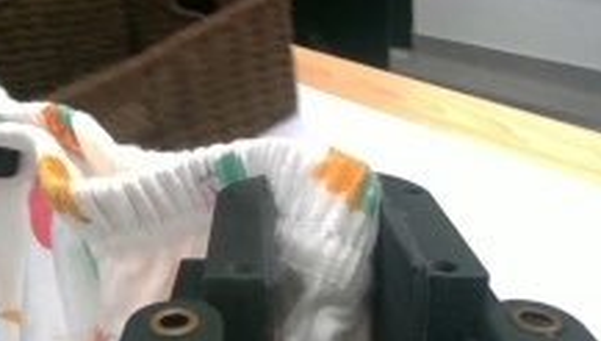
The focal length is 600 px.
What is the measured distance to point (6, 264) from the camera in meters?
0.195

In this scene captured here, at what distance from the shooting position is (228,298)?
0.234 ft

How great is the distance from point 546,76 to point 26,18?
5.248 ft

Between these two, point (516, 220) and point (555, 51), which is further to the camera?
point (555, 51)

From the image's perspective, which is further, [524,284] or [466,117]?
[466,117]

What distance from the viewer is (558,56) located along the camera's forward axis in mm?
1802

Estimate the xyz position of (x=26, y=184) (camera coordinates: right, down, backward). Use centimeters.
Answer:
(-9.1, 0.5, -19.3)

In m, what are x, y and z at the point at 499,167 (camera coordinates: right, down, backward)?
(0.148, -0.002, -0.460)

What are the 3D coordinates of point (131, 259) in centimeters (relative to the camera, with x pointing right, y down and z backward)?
(-3.4, 1.8, -11.7)

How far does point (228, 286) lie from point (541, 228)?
37.0 cm

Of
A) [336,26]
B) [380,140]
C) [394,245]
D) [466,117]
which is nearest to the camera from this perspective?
[394,245]

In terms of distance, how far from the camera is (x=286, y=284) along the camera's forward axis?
93mm

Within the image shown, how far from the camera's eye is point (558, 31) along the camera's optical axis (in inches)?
69.69

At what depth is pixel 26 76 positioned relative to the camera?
2.041 feet

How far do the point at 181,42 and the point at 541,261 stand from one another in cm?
28.5

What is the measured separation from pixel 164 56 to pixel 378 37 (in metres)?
1.125

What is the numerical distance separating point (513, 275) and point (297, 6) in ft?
4.307

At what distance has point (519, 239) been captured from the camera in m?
0.395

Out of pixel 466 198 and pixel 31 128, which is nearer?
pixel 31 128

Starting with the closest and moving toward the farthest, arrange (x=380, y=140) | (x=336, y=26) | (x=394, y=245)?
(x=394, y=245), (x=380, y=140), (x=336, y=26)

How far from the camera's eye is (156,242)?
0.116 meters

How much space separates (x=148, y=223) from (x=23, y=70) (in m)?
0.581

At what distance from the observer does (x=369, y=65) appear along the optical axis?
5.072ft
